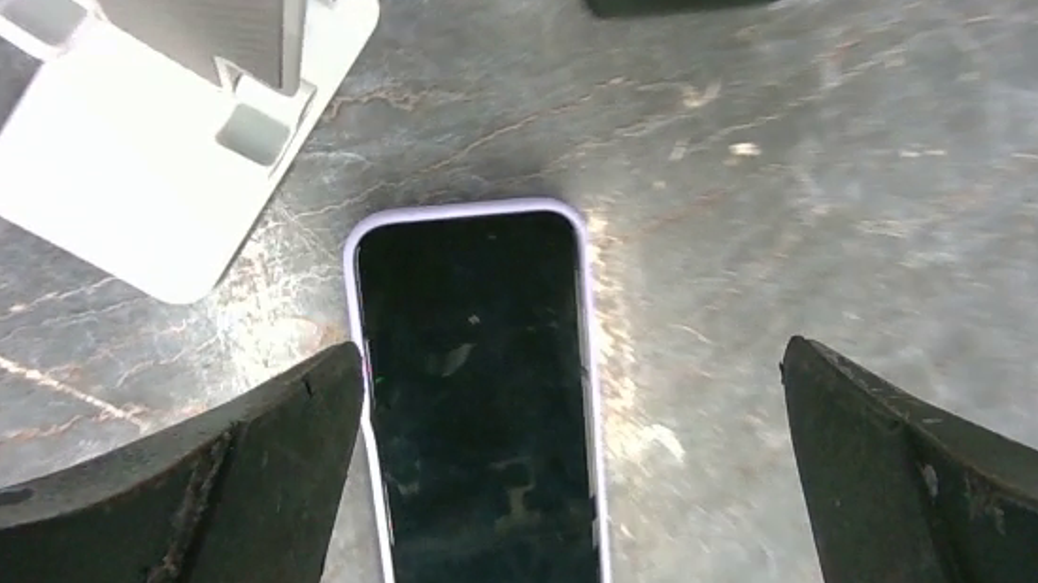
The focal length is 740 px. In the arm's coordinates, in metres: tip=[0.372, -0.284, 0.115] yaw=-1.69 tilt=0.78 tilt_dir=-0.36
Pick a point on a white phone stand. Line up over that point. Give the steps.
White phone stand: at (146, 172)
Where the gripper would land: (514, 295)
Gap right in the picture: about -0.103 m
Gap up in the picture: about 0.039 m
Picture right, in the arm's axes = (cos(yaw), sin(yaw)) = (cos(-1.69), sin(-1.69)) = (-0.119, -0.993)
Picture up, in the arm's axes = (-sin(yaw), cos(yaw)) = (0.993, -0.119)
Move = gap right * picture right + gap up * picture up = -0.103 * (-0.119, -0.993) + 0.039 * (0.993, -0.119) = (0.051, 0.098) m
Target = tip + move = (0.372, -0.284) + (0.051, 0.098) = (0.423, -0.186) m
Distance to move = sqrt(0.051^2 + 0.098^2) = 0.110 m
Lined up before moving (within 0.02 m)? 0.110 >= 0.02, so no
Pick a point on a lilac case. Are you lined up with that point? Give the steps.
Lilac case: at (476, 417)
Where the gripper would land: (514, 295)
Gap right in the picture: about -0.012 m
Gap up in the picture: about -0.039 m
Picture right, in the arm's axes = (cos(yaw), sin(yaw)) = (cos(-1.69), sin(-1.69)) = (-0.119, -0.993)
Picture up, in the arm's axes = (-sin(yaw), cos(yaw)) = (0.993, -0.119)
Move = gap right * picture right + gap up * picture up = -0.012 * (-0.119, -0.993) + (-0.039) * (0.993, -0.119) = (-0.037, 0.017) m
Target = tip + move = (0.372, -0.284) + (-0.037, 0.017) = (0.335, -0.267) m
Distance to move = sqrt((-0.037)^2 + 0.017^2) = 0.041 m
Lined up (within 0.02 m)? 0.041 >= 0.02, so no
